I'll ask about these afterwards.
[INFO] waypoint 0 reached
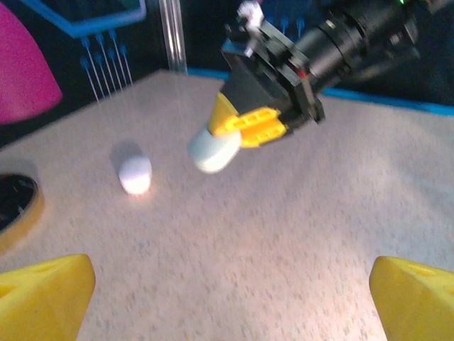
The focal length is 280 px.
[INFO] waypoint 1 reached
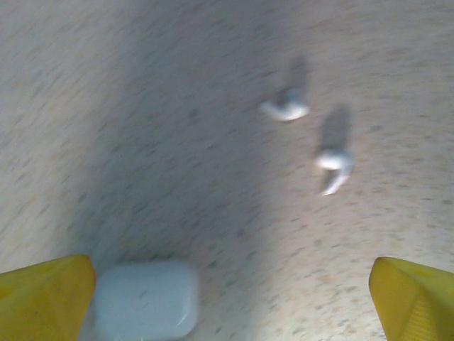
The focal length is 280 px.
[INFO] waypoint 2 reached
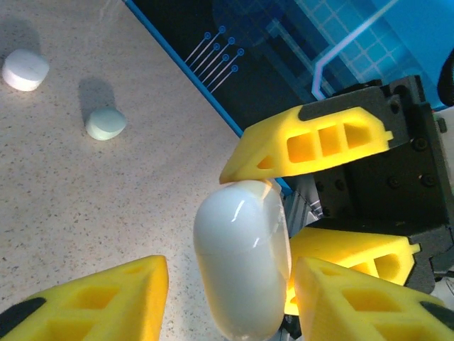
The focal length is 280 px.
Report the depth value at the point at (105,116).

38.1 cm

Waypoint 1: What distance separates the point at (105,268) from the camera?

17.7 cm

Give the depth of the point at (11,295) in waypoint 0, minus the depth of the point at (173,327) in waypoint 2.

-24.4 cm

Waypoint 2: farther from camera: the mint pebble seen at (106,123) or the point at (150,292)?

the mint pebble seen at (106,123)

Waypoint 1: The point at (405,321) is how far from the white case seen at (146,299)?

13.0 cm

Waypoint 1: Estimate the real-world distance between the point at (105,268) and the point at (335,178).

16.5 cm

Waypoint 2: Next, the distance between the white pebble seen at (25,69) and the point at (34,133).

8.1 cm

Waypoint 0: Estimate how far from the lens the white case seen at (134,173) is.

36.7 cm

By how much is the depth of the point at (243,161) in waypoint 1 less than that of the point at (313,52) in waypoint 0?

4.3 cm

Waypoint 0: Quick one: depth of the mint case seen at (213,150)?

25.3 cm

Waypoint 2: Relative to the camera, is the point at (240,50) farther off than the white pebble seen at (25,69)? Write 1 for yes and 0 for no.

1

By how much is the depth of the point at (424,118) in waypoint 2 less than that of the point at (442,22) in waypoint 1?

11.1 cm

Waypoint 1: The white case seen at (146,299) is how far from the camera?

15.6 cm

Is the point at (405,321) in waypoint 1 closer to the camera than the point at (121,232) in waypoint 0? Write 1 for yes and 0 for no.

1

